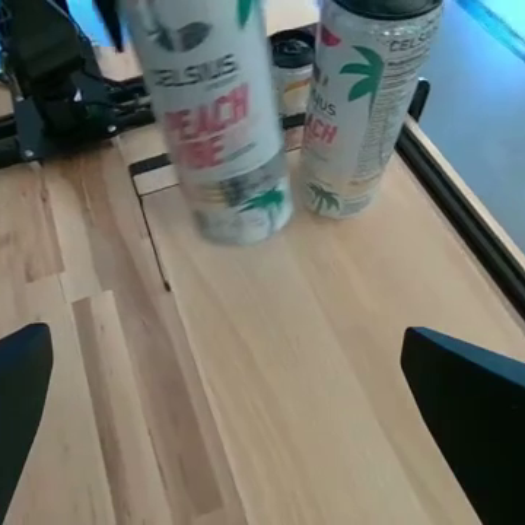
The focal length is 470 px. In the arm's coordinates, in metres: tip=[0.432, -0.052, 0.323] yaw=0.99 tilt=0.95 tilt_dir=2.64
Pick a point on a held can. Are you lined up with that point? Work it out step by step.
Held can: at (215, 117)
Spot straight below the gripper: (249, 477)
Offset right in the image ≈ -0.005 m
Offset up in the image ≈ 0.117 m
Image right, in the arm's axes = (cos(yaw), sin(yaw)) = (cos(0.99), sin(0.99)) = (0.549, 0.836)
Image up, in the arm's axes = (-sin(yaw), cos(yaw)) = (-0.836, 0.549)
Move = offset right × image right + offset up × image up = -0.005 × (0.549, 0.836) + 0.117 × (-0.836, 0.549) = (-0.101, 0.060) m
Target = tip + move = (0.432, -0.052) + (-0.101, 0.060) = (0.331, 0.008) m
Distance to move = √((-0.101)² + 0.060²) = 0.117 m
Lined up (within 0.02 m)? 0.117 ≥ 0.02, so no
